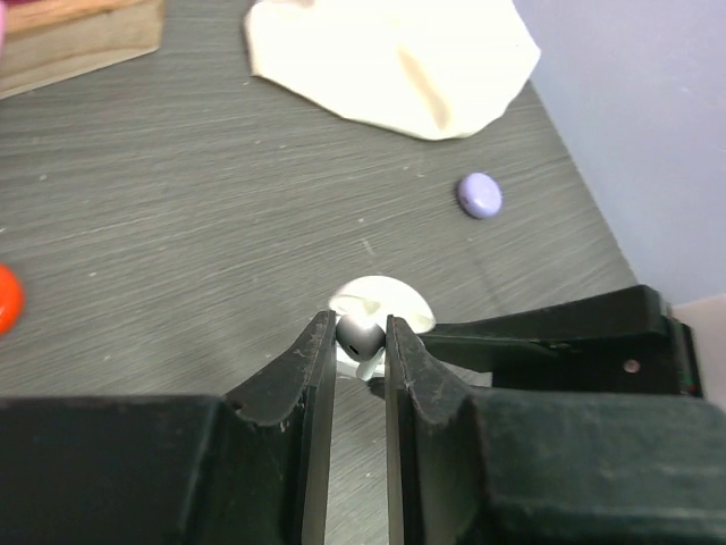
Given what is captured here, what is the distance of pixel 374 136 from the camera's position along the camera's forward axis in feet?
1.412

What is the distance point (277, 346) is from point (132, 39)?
243 mm

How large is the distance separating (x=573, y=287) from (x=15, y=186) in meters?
0.515

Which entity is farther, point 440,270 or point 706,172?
point 706,172

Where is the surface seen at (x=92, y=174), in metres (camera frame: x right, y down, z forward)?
(-0.180, -0.066, 0.292)

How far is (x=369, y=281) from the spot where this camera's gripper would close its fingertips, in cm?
4.7

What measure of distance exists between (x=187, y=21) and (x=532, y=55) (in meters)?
0.398

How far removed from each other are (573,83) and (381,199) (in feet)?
1.289

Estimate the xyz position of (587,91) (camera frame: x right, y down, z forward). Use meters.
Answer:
(0.305, -0.249, 0.599)

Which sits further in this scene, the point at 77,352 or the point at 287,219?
the point at 287,219

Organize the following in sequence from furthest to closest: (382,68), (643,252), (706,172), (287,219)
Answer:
(643,252) → (706,172) → (382,68) → (287,219)

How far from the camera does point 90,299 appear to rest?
268 mm

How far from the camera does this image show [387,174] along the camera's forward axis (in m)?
0.423

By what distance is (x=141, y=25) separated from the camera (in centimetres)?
31.0

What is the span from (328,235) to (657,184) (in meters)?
0.462

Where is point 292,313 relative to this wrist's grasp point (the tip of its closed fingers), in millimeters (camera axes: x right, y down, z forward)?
(-50, 12, 179)

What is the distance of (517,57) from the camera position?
1.723 feet

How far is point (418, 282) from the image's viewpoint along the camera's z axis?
39.7 centimetres

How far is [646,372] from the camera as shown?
18.0cm

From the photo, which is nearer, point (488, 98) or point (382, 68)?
point (382, 68)

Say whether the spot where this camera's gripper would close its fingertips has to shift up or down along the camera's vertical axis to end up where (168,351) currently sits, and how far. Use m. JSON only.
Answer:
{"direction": "down", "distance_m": 0.032}

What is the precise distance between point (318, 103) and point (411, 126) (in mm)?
96

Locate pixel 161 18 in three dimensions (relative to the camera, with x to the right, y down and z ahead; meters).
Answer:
(-0.146, -0.185, 0.319)

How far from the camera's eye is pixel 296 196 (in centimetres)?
36.5

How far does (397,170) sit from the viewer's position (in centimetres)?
43.1

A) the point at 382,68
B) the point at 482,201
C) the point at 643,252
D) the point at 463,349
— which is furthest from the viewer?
the point at 643,252

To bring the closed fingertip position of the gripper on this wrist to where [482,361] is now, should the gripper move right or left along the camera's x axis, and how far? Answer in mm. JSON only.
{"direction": "right", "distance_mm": 63}
